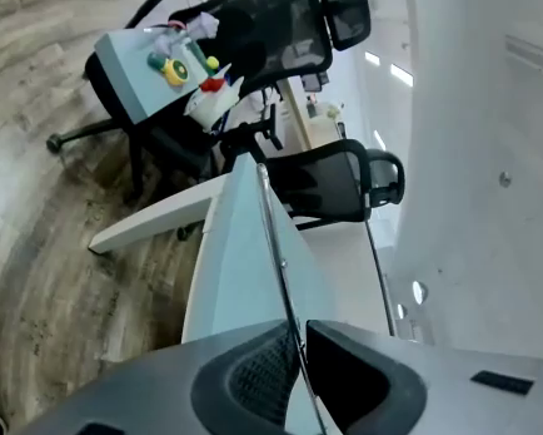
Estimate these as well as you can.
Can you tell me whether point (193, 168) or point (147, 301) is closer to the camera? point (193, 168)
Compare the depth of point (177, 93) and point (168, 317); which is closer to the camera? point (177, 93)
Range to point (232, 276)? approx. 20cm
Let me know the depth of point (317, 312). approx. 49cm
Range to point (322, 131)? approx. 170cm
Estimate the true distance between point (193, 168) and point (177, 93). approx. 25cm
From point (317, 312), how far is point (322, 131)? approx. 168cm
